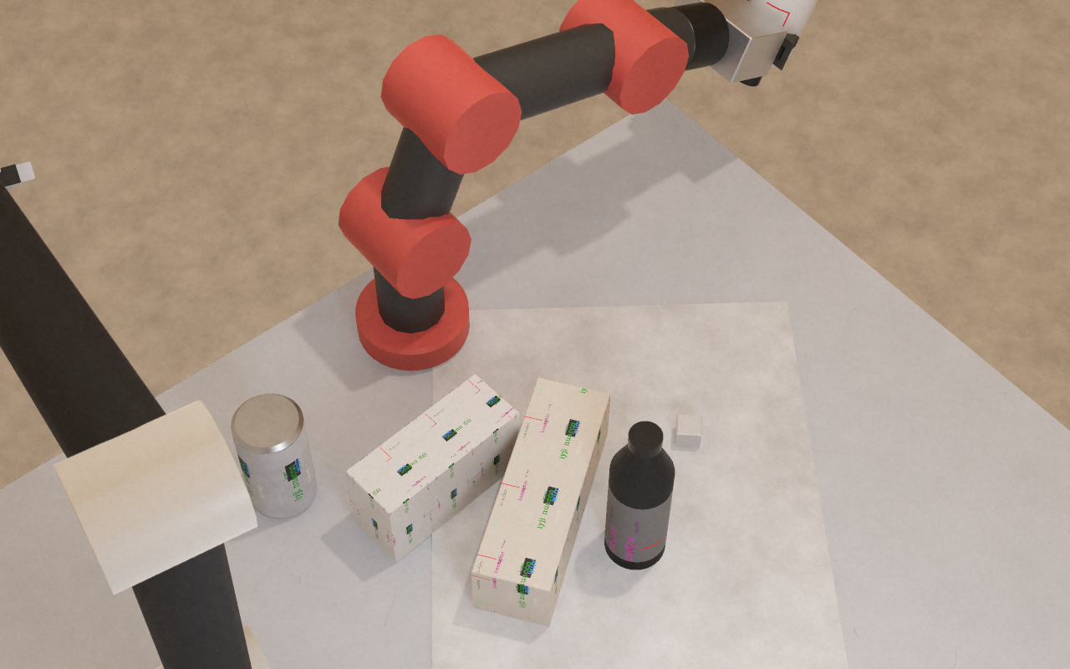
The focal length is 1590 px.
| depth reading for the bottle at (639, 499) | 1.38 m |
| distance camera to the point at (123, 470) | 0.85 m |
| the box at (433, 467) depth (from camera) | 1.45 m |
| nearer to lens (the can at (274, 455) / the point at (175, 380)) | the can at (274, 455) |
